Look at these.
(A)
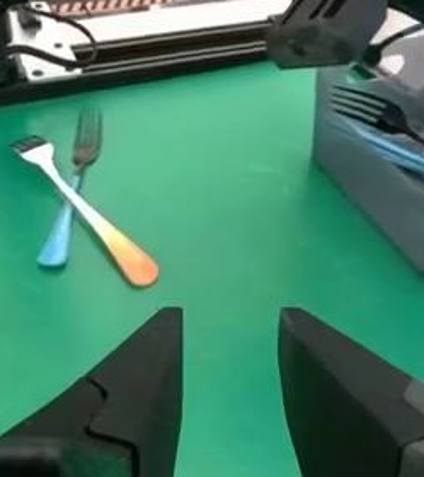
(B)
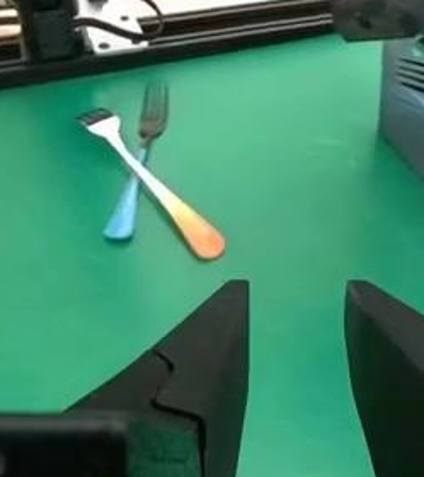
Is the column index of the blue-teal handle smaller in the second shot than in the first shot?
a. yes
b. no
b
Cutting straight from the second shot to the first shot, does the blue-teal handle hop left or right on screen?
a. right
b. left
b
